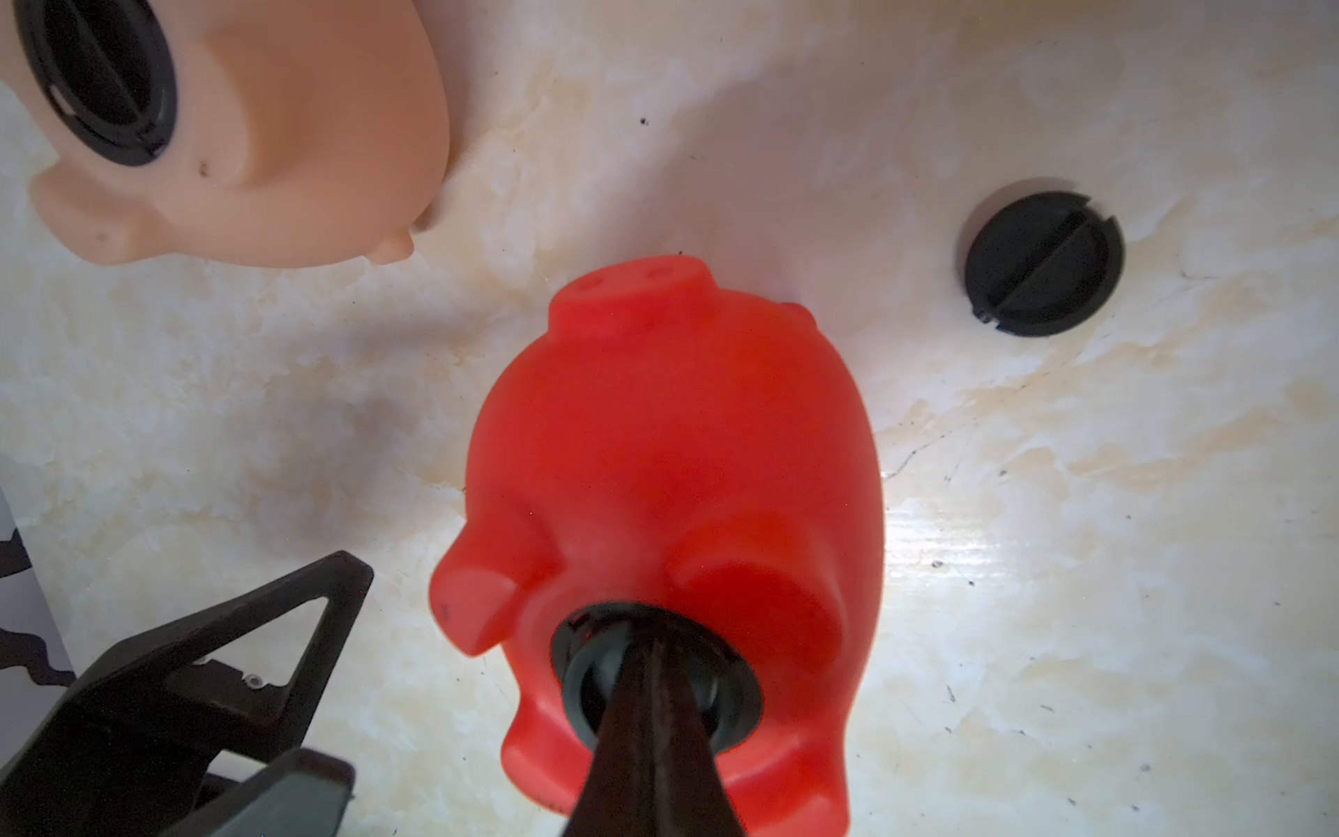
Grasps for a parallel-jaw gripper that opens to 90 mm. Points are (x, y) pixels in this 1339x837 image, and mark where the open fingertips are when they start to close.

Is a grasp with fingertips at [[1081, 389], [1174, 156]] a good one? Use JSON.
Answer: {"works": false, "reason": "slips"}

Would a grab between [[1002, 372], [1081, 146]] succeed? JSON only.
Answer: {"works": true}

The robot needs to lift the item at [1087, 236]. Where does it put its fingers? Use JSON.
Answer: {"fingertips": [[1029, 370], [1038, 151]]}

